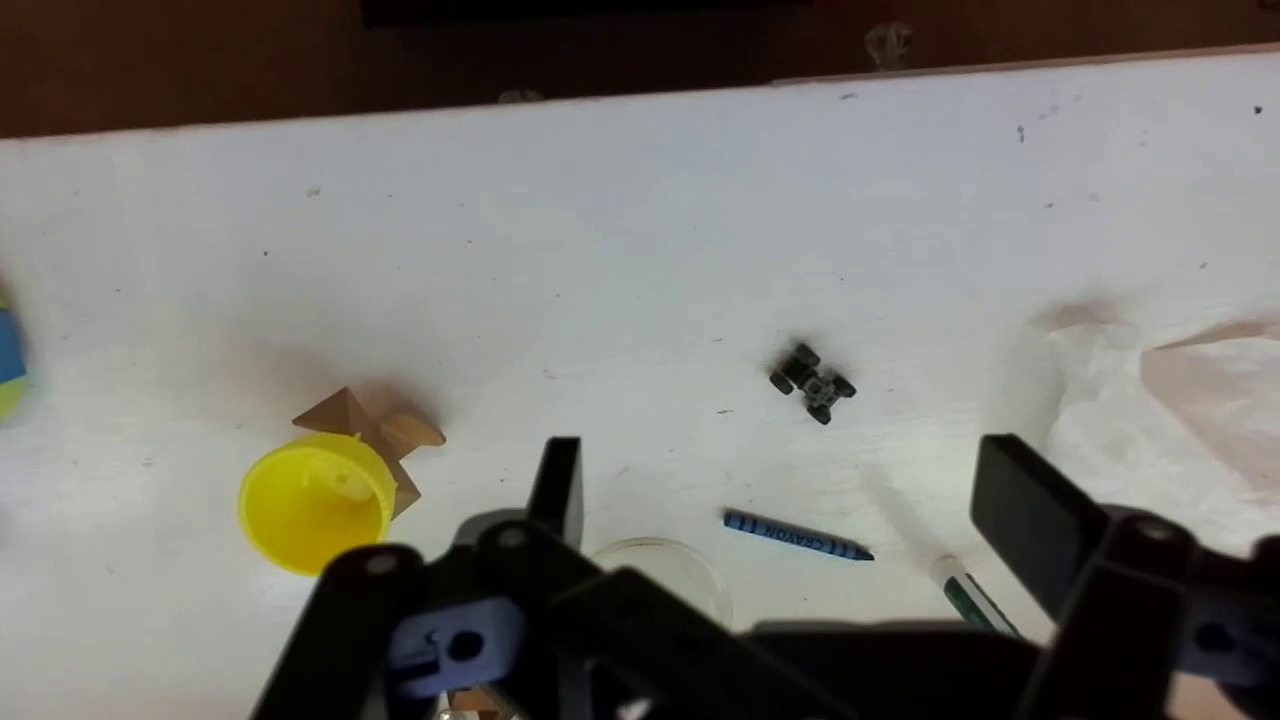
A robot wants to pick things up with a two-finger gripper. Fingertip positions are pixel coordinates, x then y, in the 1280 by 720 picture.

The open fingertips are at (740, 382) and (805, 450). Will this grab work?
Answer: No

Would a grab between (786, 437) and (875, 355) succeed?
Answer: Yes

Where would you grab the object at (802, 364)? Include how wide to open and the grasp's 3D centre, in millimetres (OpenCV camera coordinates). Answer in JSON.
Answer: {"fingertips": [[773, 350], [842, 416]], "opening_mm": 51, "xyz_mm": [81, 9, 366]}

